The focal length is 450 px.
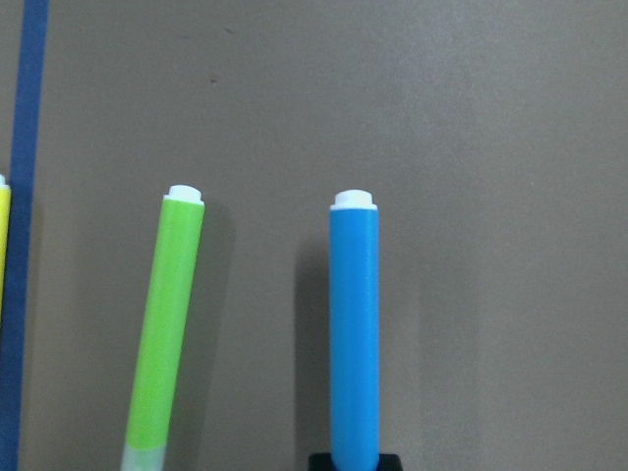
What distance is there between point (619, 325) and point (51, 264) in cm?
25.3

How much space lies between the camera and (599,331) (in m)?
0.202

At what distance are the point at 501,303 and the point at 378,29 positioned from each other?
135 mm

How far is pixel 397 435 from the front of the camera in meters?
0.200

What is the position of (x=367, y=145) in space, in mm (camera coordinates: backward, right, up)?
(-203, 24, 40)

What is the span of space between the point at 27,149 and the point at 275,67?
11.5 cm

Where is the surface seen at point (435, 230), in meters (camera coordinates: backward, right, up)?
(-0.202, 0.054, 0.002)

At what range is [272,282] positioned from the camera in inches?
7.88

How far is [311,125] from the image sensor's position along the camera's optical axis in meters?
0.202

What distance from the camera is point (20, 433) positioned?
0.639 ft

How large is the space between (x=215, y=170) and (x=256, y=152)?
20 millimetres

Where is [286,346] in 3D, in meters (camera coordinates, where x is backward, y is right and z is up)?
(-0.199, -0.012, -0.049)

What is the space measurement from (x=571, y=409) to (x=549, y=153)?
0.115 m

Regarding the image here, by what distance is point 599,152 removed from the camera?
204 millimetres

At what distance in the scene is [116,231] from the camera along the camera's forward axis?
19.9cm

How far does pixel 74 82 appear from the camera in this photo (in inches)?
7.86

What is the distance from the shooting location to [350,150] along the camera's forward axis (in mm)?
203

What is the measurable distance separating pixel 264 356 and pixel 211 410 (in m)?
0.033
